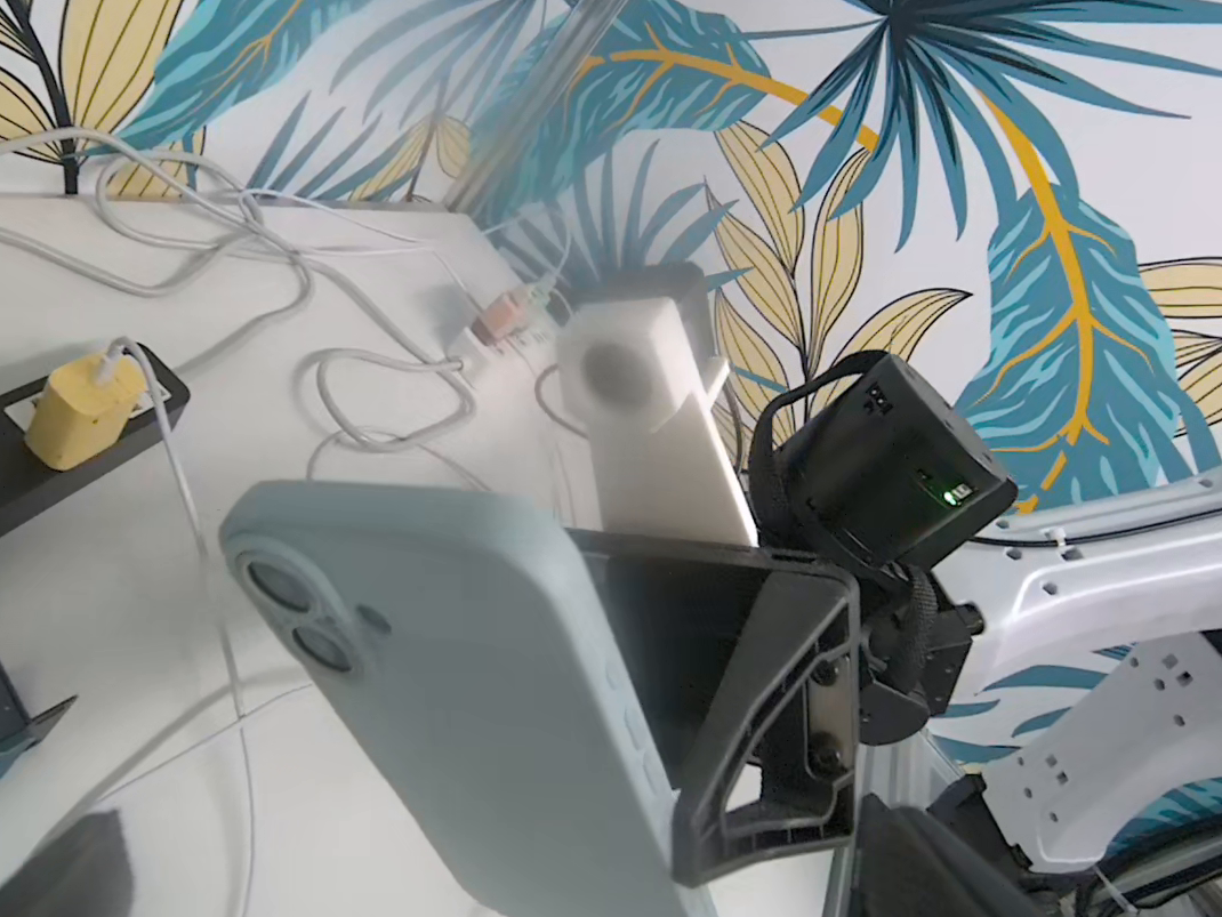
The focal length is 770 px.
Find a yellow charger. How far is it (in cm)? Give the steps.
Location: (98, 387)
Opposite edges: (48, 464), (119, 350)
Size in pixels = √((119 − 48)² + (464 − 350)²) = 134 px
Real size ≈ 6.3 cm
Distance from the camera = focal length × real size ÷ size in pixels = 770 × 6.3 ÷ 134 = 36.2 cm
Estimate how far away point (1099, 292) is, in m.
0.722
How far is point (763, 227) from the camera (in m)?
0.862
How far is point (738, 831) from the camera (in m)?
0.168
